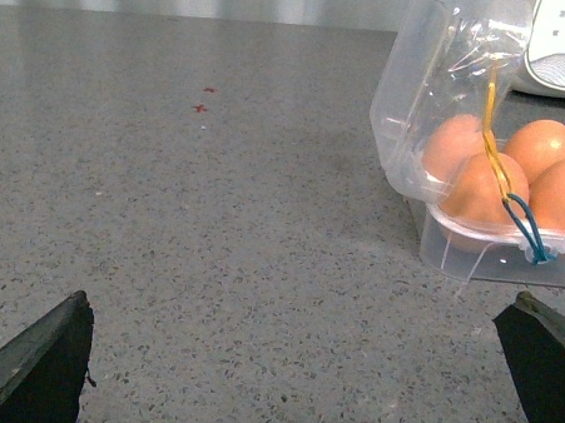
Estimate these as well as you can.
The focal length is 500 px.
[request] How far is the spot at pixel column 426, row 74 away from the spot at pixel column 447, row 244?
[1] 45 mm
[2] 23 mm
[3] 86 mm
[4] 166 mm
[reply] 3
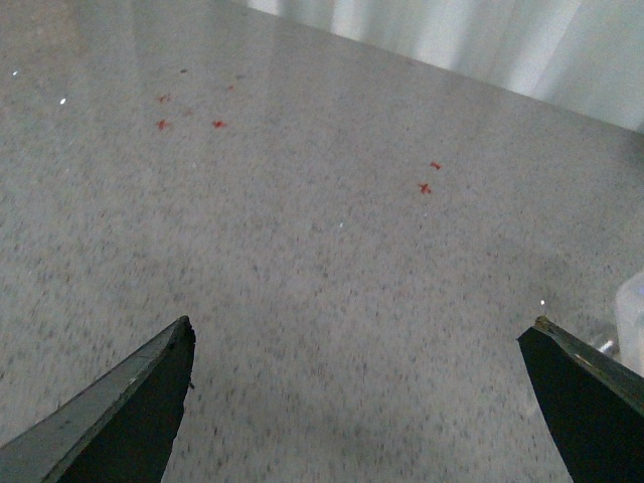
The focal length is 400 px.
[request] How far is the spot at pixel column 528, row 144 away from the spot at pixel column 309, row 431?
[1] 627 mm
[2] 440 mm
[reply] 2
